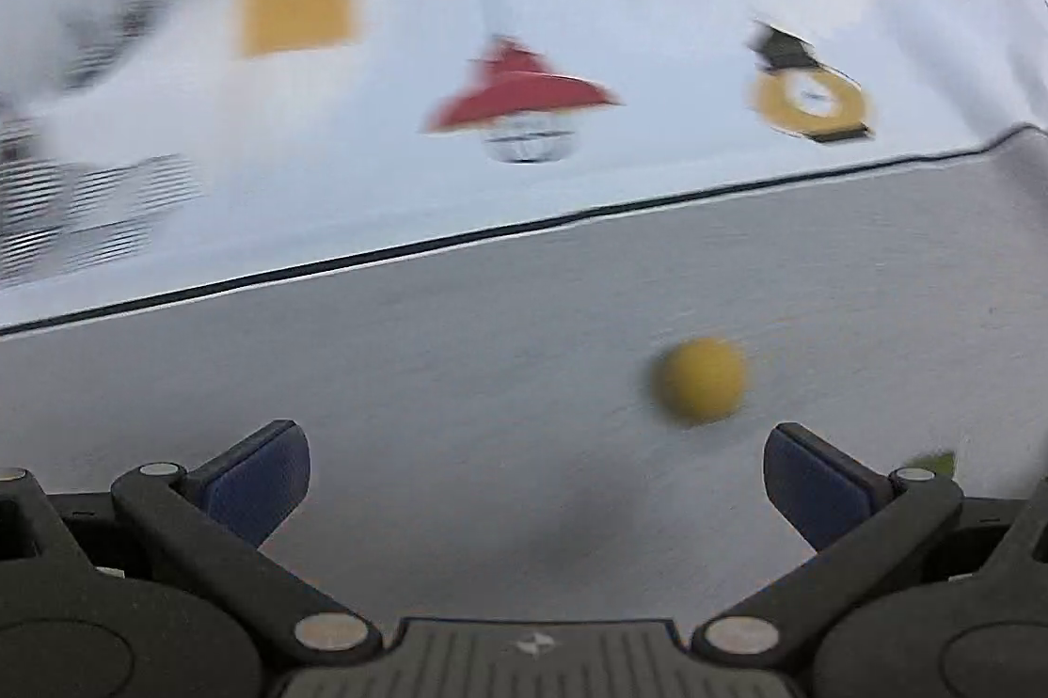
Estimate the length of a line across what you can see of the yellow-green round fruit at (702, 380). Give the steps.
True span ~ 2.8 cm
Edges: (702, 338), (702, 423)
Span in the image = 423 - 338 = 85 px
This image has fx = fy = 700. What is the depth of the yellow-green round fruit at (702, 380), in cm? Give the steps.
Depth = focal length * true span / span in the image = 700 * 2.8 / 85 = 23.1 cm
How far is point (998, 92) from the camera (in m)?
0.311
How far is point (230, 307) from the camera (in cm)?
24.9
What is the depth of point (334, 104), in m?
0.303
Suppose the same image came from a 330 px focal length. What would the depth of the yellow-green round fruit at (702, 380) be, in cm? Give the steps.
Depth = focal length * true span / span in the image = 330 * 2.8 / 85 = 10.9 cm
